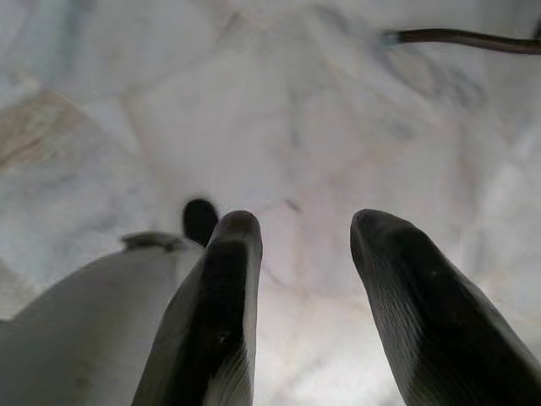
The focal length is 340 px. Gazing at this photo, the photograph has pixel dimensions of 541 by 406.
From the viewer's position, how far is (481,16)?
0.788 metres

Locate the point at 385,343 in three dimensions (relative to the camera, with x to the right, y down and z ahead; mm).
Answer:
(28, 34, 82)

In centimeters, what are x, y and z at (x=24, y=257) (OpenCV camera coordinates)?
(-47.7, 10.8, 66.3)

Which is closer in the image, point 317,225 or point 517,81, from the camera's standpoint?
point 317,225

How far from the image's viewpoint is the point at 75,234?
663mm

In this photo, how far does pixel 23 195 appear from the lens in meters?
0.664

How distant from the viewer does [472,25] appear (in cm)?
77.2

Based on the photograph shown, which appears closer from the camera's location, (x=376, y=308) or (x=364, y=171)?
(x=376, y=308)

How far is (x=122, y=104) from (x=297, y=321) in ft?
1.803

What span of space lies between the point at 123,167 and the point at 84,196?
0.096 m

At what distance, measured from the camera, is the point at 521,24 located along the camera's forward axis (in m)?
0.806

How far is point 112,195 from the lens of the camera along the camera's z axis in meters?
0.664

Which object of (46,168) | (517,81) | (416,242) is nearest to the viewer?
(416,242)

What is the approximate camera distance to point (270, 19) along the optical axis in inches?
26.57

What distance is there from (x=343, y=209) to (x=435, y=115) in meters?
0.274

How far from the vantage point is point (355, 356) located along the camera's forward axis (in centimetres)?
67.0

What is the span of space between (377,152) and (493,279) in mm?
342

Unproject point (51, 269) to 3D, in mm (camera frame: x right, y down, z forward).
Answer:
(-424, 131, 663)

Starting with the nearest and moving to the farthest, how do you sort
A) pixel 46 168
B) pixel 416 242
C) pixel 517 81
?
pixel 416 242
pixel 46 168
pixel 517 81

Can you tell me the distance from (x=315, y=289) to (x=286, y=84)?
1.343 ft

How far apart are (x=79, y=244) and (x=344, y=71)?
0.622m

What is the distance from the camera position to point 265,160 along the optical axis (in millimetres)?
671

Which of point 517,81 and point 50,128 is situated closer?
point 50,128
